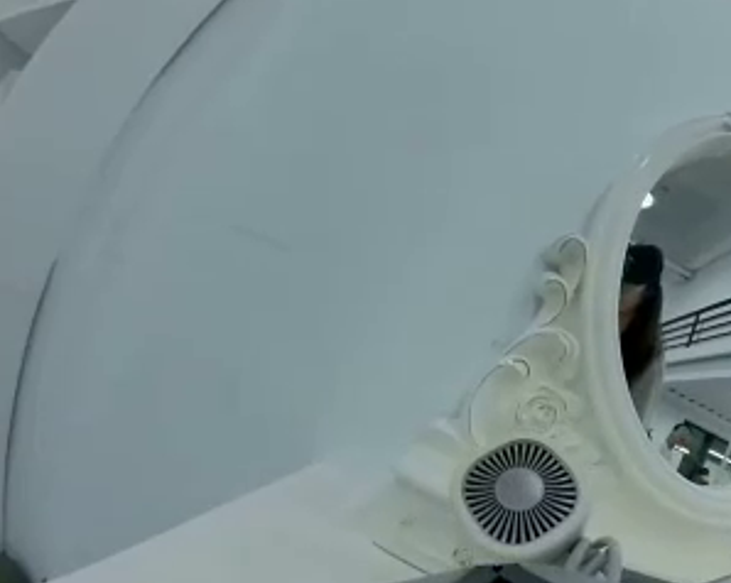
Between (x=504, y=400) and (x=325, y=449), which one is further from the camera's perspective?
(x=325, y=449)

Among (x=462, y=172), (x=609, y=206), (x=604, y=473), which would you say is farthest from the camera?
(x=462, y=172)

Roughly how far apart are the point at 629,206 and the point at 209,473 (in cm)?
71.3

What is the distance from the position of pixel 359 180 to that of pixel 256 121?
0.238 metres

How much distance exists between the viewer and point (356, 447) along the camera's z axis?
0.465m

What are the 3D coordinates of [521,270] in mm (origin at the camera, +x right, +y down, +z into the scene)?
(201, -34, 466)

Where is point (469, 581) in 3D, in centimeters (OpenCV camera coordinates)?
(2.3, 7.7, 7.6)

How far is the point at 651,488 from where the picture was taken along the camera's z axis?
1.019 feet

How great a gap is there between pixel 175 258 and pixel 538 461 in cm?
63.1

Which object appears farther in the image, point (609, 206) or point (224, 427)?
point (224, 427)

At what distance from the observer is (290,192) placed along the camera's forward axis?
0.596m

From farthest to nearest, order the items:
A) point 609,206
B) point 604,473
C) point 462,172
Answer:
1. point 462,172
2. point 609,206
3. point 604,473

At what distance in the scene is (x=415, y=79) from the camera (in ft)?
1.961

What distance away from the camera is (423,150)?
554mm

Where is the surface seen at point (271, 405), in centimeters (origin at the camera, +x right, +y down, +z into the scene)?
(-13.6, 15.2, 51.6)

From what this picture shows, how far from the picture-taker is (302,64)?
2.205 ft

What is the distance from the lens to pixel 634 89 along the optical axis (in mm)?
495

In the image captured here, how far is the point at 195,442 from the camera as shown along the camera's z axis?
538 mm

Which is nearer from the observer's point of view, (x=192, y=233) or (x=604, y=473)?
(x=604, y=473)

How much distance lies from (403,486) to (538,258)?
339mm

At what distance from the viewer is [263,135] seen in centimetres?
64.4

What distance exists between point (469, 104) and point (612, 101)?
22.6cm

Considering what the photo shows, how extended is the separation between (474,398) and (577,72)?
1.814 ft
